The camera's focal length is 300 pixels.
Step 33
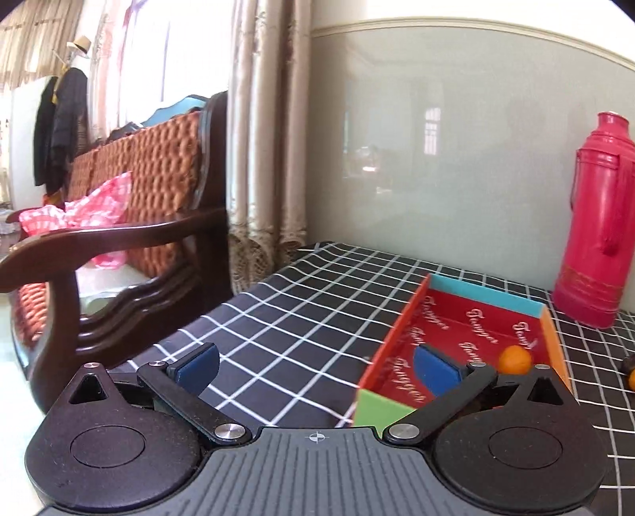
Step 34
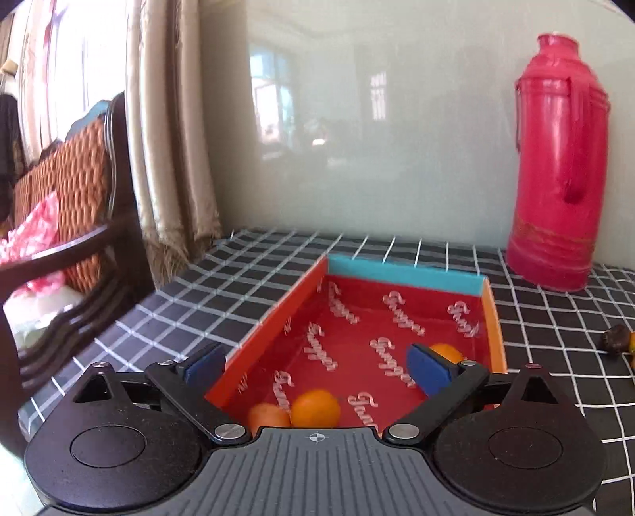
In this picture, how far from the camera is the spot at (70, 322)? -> Roughly 476 millimetres.
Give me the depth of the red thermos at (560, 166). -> Roughly 243 millimetres.
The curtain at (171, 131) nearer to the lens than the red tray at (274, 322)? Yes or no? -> No.
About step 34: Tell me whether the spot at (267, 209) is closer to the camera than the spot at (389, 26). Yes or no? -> No.
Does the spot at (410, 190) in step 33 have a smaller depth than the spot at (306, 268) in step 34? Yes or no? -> No.
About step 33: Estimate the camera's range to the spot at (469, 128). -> Roughly 467 millimetres.
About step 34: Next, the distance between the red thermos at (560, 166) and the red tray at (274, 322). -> Roughly 357 millimetres.
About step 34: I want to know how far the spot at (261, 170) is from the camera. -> Roughly 555 millimetres.
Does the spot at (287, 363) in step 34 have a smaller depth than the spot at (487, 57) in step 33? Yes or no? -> Yes.
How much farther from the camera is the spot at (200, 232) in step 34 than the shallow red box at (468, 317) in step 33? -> 220 millimetres.
